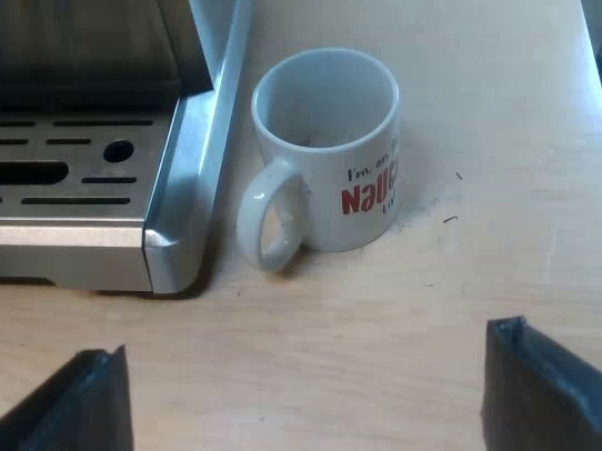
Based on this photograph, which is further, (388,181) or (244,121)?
(244,121)

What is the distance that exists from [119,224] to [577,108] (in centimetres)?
32.5

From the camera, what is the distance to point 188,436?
371mm

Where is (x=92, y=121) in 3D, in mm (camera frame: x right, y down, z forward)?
(-136, -68, 443)

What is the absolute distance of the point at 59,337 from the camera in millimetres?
416

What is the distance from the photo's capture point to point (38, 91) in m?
0.464

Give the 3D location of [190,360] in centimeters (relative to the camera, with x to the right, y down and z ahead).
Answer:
(-6.5, 7.9, 39.8)

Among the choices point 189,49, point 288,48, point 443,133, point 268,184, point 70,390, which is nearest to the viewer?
point 70,390

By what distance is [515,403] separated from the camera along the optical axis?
0.326 ft

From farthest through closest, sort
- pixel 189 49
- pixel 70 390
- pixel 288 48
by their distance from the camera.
pixel 288 48, pixel 189 49, pixel 70 390

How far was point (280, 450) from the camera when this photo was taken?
1.185 ft

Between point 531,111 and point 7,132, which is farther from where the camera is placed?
point 531,111

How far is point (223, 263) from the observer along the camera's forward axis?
43.7 centimetres

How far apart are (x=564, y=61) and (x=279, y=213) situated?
0.868ft

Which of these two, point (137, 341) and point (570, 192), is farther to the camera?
point (570, 192)

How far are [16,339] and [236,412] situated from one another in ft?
0.489

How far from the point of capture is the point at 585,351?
37.8cm

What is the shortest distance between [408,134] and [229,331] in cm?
19.4

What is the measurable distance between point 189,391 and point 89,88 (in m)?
0.217

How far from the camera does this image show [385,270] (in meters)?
0.422

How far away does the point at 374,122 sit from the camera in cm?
41.6

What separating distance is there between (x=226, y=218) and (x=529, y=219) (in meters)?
0.197

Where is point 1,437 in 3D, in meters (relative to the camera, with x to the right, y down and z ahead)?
(-0.035, 0.025, 0.079)
